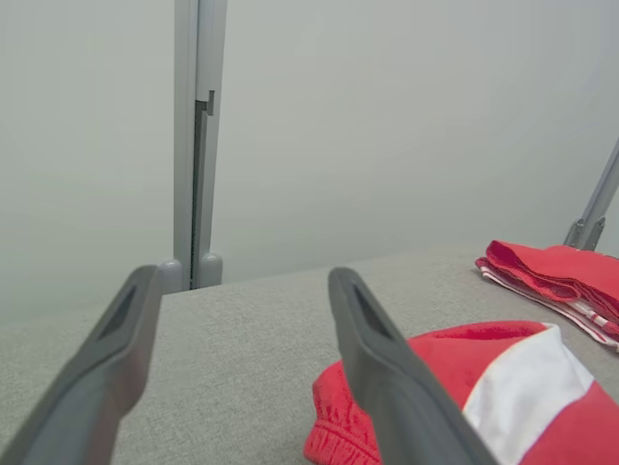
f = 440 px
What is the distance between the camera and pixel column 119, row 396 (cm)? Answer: 7.3 cm
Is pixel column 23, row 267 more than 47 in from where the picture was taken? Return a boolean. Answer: false
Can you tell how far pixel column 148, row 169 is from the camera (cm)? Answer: 60.8 cm
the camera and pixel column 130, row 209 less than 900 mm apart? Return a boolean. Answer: true
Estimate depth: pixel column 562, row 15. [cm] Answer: 87.5 cm
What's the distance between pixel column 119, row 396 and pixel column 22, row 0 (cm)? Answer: 55.7 cm
